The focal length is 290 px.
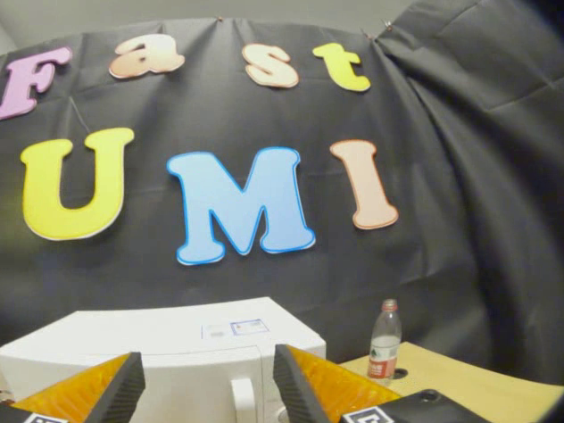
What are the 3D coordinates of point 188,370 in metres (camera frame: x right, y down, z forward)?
(-0.087, 0.192, 0.245)

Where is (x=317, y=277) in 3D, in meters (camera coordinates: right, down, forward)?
(0.099, 0.194, 0.729)

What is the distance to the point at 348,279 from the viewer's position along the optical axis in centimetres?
75.3

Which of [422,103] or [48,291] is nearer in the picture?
[48,291]

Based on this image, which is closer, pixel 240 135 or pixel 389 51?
pixel 240 135

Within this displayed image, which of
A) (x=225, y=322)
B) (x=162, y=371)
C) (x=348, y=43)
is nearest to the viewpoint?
(x=162, y=371)

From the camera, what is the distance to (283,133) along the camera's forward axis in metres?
0.833

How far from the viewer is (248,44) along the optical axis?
0.929 metres

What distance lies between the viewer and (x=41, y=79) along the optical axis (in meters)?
0.633

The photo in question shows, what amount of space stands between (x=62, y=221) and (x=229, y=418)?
0.625 metres

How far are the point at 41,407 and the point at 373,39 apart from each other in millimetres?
1723

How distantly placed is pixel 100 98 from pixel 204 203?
0.511 m

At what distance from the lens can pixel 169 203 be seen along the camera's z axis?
2.172 ft

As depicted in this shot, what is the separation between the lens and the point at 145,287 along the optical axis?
588 millimetres

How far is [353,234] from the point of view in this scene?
2.620 ft

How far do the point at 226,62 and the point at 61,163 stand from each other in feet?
2.189

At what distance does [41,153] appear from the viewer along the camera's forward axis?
0.561 m
